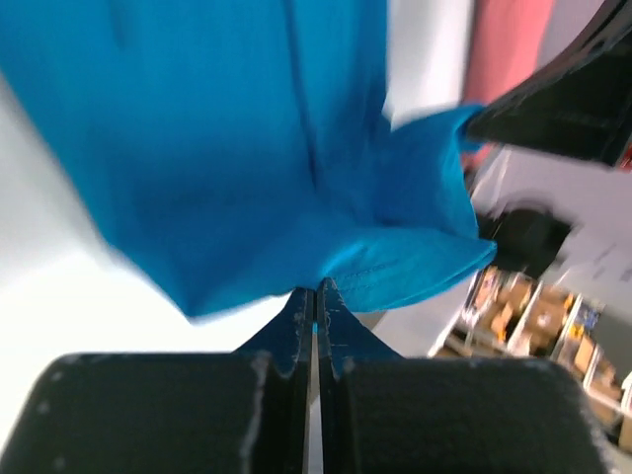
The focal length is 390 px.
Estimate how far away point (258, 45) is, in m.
0.192
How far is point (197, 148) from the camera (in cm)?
18.8
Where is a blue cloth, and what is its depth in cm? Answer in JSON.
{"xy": [222, 140], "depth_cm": 19.7}
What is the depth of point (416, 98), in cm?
35.1
